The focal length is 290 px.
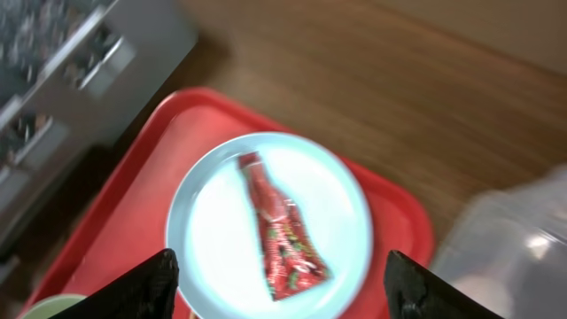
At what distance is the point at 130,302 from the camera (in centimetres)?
6.6

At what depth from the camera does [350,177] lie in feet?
0.855

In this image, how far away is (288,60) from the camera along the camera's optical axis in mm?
319

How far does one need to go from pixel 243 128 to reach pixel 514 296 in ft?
0.955

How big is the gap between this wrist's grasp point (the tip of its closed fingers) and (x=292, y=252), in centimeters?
17.3

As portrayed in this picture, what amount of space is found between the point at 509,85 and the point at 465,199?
0.430 feet

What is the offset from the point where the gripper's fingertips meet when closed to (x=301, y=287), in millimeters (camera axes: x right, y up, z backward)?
(19, -80, -160)

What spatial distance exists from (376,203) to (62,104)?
293mm

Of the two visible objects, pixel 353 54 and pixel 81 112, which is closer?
pixel 81 112

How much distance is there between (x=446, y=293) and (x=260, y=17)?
1.113ft

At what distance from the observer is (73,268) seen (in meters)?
0.282

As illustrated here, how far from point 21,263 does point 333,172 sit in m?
0.327

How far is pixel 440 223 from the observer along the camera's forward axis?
0.268 metres

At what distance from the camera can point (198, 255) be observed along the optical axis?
0.273 meters

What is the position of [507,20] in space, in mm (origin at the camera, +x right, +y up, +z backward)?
(241, 147, -303)

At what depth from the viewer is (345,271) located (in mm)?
252

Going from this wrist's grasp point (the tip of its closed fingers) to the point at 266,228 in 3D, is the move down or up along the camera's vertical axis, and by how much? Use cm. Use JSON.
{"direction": "down", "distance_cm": 3.0}

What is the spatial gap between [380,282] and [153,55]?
12.23 inches

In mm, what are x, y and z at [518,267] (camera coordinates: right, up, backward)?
(210, -96, -251)

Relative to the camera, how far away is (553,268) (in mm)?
249

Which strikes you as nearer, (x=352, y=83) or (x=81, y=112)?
(x=81, y=112)

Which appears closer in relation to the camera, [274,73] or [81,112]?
[81,112]

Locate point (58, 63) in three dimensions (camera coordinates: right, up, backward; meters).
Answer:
(-0.175, 0.075, -0.223)

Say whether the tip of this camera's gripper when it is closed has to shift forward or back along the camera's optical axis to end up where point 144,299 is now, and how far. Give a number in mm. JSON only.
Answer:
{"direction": "back", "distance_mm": 22}

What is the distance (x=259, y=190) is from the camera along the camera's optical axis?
0.282 meters
